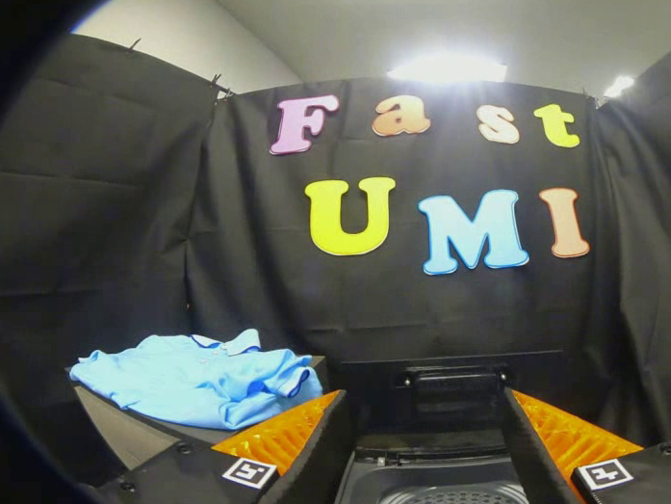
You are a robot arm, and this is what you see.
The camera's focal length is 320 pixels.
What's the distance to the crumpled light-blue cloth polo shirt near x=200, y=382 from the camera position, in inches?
13.8 in
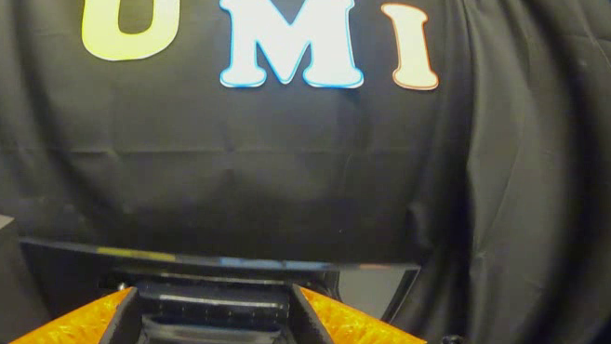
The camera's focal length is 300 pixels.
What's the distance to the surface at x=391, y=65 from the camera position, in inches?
30.8 in
